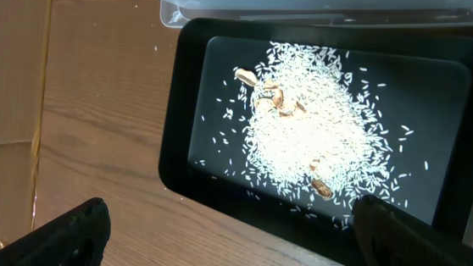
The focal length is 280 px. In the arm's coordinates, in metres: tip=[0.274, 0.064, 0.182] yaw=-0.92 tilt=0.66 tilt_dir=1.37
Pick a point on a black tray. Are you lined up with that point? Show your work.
Black tray: pixel (441, 69)
Spot straight below the gripper: (317, 153)
Gap right in the image: about 0.096 m
Gap up in the image: about 0.074 m
Image right, in the arm's axes = (cos(yaw), sin(yaw)) = (cos(-0.92), sin(-0.92)) = (0.606, -0.796)
Image up, in the arm's axes = (-sin(yaw), cos(yaw)) = (0.796, 0.606)
Move = gap right * image right + gap up * image up = 0.096 * (0.606, -0.796) + 0.074 * (0.796, 0.606) = (0.117, -0.032) m
New position = tip + move = (0.274, 0.064) + (0.117, -0.032) = (0.391, 0.032) m
Length of the move = sqrt(0.117^2 + (-0.032)^2) = 0.121 m
Lined up (within 0.02 m)? 0.121 >= 0.02, so no
